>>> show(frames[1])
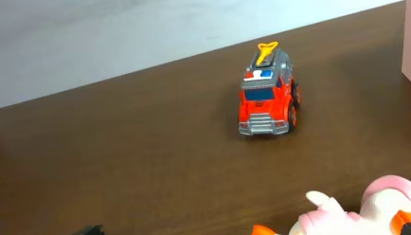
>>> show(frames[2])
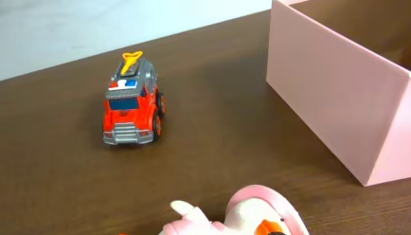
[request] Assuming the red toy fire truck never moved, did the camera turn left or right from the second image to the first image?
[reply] left
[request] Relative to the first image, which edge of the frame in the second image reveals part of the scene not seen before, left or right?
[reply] right
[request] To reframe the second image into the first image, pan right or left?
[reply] left
